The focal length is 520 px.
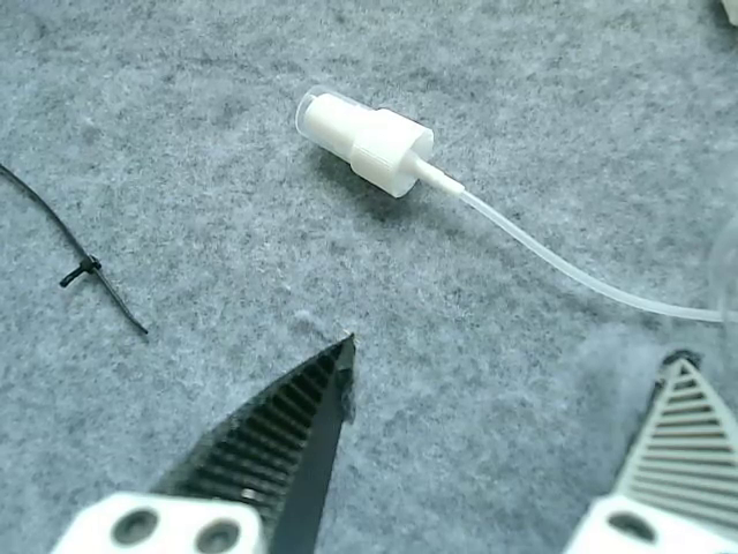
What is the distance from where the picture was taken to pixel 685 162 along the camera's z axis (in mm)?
155

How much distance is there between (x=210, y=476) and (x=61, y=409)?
105 mm

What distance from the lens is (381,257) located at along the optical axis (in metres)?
0.16

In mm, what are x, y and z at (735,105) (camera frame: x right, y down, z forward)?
(111, -51, 157)

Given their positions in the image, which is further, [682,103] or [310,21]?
[310,21]

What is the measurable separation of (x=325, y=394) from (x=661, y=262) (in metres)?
0.10

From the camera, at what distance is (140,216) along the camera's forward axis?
0.594ft

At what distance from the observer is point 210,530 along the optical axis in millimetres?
74

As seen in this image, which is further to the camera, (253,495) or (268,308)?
(268,308)

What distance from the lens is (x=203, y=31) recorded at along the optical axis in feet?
0.65

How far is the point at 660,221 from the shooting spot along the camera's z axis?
152mm

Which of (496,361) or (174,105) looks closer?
(496,361)

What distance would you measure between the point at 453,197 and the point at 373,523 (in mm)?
98

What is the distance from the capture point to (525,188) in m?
0.16

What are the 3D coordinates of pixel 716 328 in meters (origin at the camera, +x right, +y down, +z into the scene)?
(0.094, 0.014, 0.142)

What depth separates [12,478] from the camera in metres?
0.16

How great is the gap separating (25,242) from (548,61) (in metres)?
0.19
